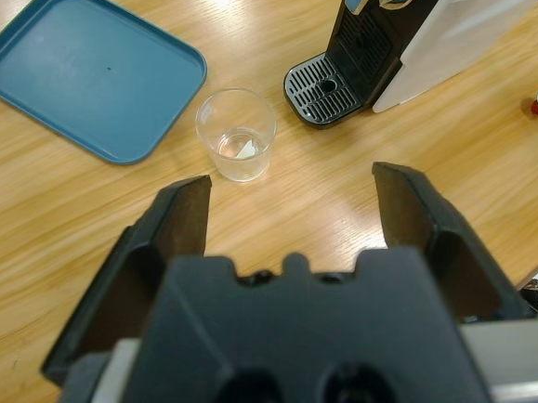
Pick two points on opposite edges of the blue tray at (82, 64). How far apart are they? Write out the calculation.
Actual size ≈ 17.3 cm
Edge pixels: (56, 130), (126, 10)
Size in the image = sqrt((126 - 56)^2 + (130 - 10)^2) = 139 px
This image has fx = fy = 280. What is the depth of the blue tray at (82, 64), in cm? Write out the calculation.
Depth = focal length * actual size / size in the image = 280 * 17.3 / 139 = 34.8 cm
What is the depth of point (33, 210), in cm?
28.9
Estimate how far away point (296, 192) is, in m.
0.327
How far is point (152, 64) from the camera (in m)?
0.338
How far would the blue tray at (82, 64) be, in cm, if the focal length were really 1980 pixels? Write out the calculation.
Depth = focal length * actual size / size in the image = 1980 * 17.3 / 139 = 246.4 cm
